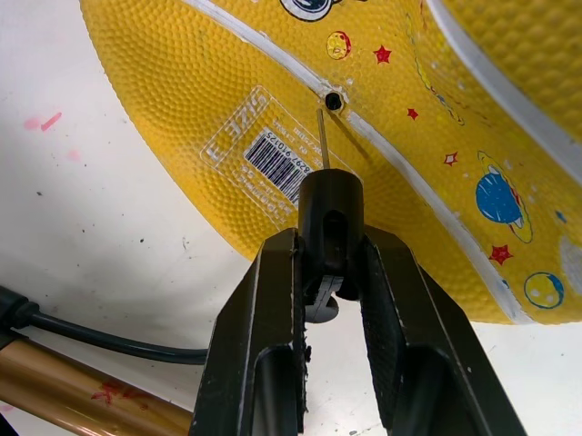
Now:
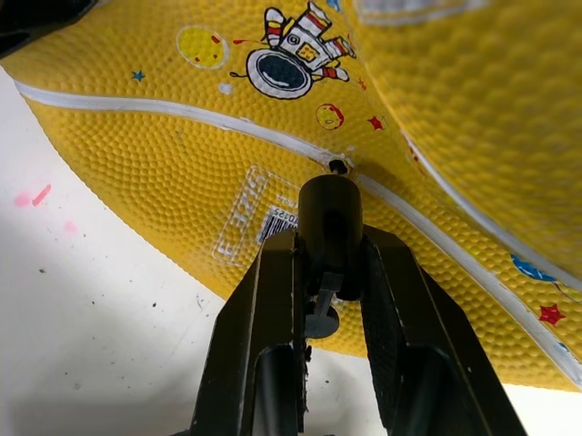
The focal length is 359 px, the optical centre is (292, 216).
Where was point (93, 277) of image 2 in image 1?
[87, 206]
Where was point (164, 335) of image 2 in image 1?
[147, 271]
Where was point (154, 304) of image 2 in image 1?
[141, 240]
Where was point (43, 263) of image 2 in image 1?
[42, 188]
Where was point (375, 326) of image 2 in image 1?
on the gripper
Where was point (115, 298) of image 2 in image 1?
[105, 229]
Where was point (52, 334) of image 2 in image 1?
[39, 257]
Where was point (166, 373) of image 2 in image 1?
[144, 309]
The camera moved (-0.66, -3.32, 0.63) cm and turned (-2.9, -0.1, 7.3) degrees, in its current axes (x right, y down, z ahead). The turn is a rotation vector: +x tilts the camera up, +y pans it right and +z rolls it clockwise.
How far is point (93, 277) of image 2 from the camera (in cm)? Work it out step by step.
Same point in image 1: (87, 206)
Lens distortion: small
Without the rotation = (87, 206) rotated by (2.9, 0.1, -7.3) degrees = (87, 214)
Parallax in y = 214 − 277 = -63 px
Pixels from centre = 214 − 216 = -2 px
Depth = (focal length × move down − pixels from centre × move ahead) ÷ parallax = (359 × (-3.32) − (-2) × 0.63) ÷ (-63) = (-1191.88 − (-1.26)) ÷ (-63) = -1190.62 ÷ (-63) = 18.9 cm
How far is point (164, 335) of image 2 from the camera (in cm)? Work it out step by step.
Same point in image 1: (147, 271)
Lens distortion: small
Without the rotation = (147, 271) rotated by (2.9, 0.1, -7.3) degrees = (156, 270)
Parallax in y = 270 − 335 = -65 px
Pixels from centre = 270 − 216 = 54 px
Depth = (focal length × move down − pixels from centre × move ahead) ÷ parallax = (359 × (-3.32) − 54 × 0.63) ÷ (-65) = (-1191.88 − 34.02) ÷ (-65) = -1225.9 ÷ (-65) = 18.9 cm
